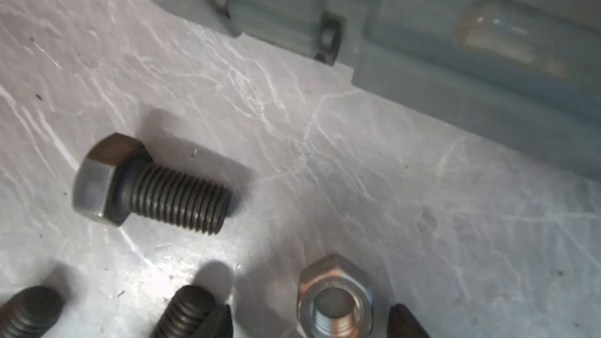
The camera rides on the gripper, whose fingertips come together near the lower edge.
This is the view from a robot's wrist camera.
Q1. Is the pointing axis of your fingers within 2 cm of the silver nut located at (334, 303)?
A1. yes

